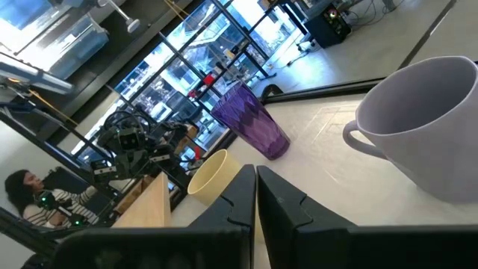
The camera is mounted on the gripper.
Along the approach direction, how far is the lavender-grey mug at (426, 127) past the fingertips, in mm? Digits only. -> 55
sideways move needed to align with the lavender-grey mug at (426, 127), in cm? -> right 11.3
